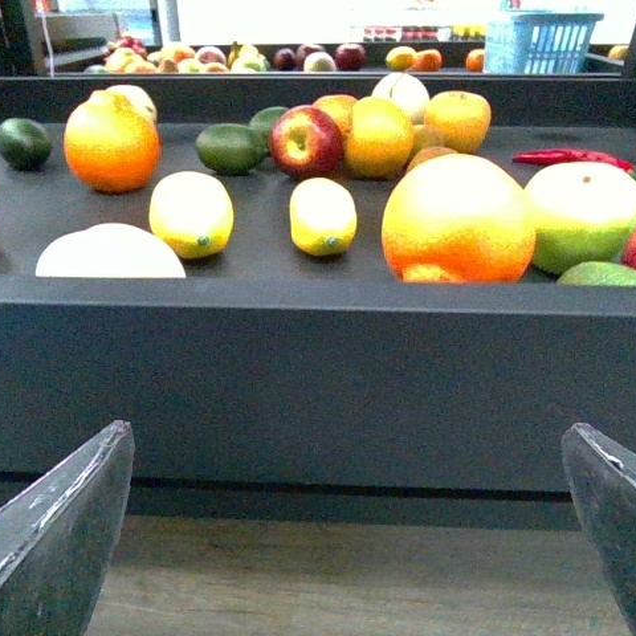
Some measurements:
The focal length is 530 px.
To line up with the large orange fruit located at x=459, y=220, the gripper must shift right.
The remaining forward travel before the fingers are even with the large orange fruit located at x=459, y=220 is 8 inches.
